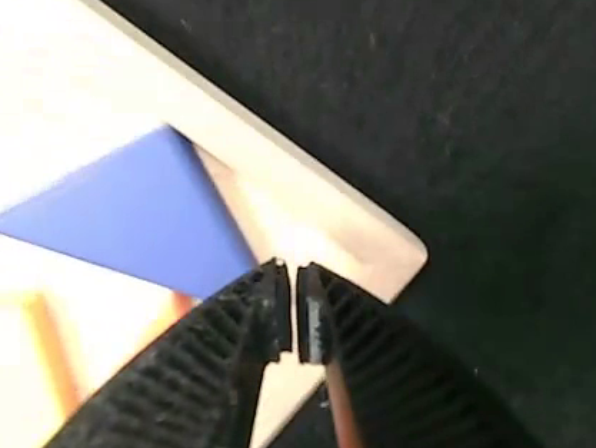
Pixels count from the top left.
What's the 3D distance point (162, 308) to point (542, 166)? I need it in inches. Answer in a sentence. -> The distance is about 3.5in.
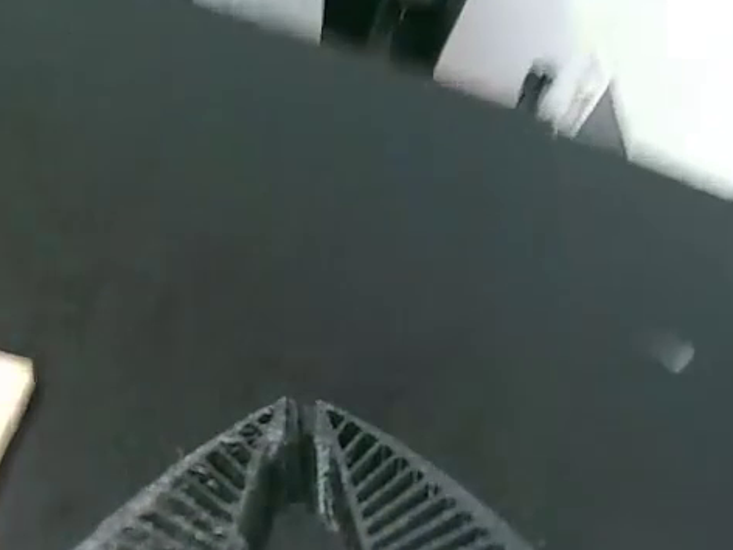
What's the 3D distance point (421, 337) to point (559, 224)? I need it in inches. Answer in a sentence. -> The distance is about 4.7in.
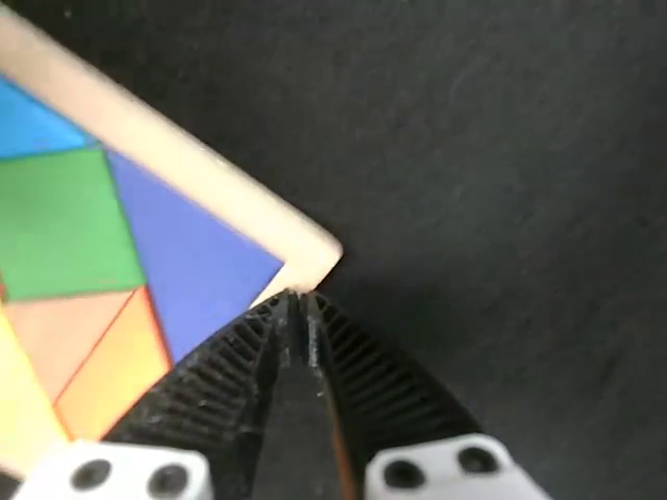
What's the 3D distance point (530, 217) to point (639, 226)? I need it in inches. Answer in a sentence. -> The distance is about 1.1in.
